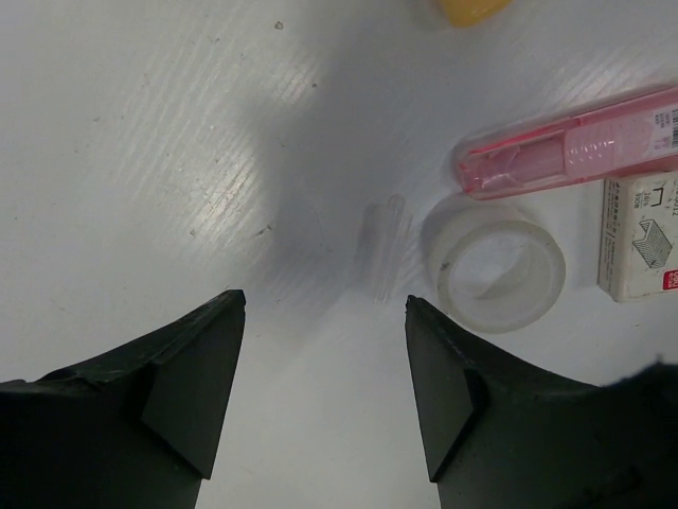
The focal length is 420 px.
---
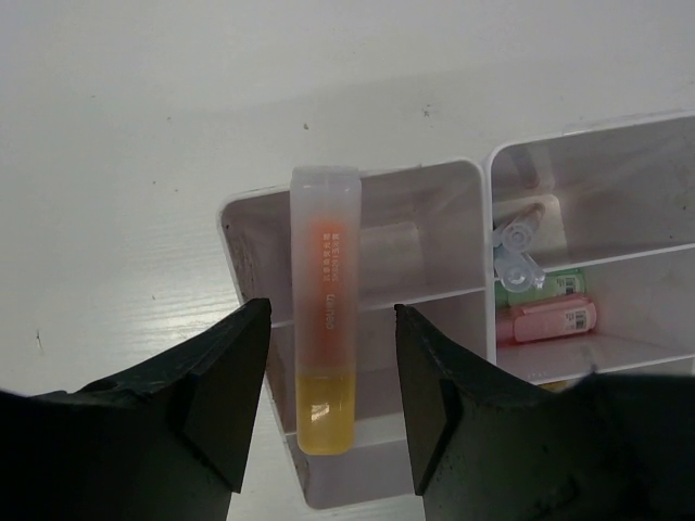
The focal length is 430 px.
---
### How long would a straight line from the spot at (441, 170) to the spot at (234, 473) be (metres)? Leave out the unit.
0.117

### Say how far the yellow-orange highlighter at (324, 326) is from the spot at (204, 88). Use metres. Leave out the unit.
0.212

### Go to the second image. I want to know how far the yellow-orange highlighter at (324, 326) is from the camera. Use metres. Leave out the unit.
0.151

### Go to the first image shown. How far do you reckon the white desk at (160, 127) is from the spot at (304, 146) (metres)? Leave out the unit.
0.056

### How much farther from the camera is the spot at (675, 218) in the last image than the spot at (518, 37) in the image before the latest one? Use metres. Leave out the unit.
0.042

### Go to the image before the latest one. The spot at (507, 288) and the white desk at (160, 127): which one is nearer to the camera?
white desk at (160, 127)

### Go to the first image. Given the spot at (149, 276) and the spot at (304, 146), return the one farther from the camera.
spot at (149, 276)

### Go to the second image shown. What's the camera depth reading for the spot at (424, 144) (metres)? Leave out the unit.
0.283

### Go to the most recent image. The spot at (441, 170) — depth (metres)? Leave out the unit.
0.154

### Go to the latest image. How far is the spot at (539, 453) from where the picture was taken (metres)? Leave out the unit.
0.046

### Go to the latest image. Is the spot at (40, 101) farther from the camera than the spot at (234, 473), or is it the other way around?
spot at (40, 101)

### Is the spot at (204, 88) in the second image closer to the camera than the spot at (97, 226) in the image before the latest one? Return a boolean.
false

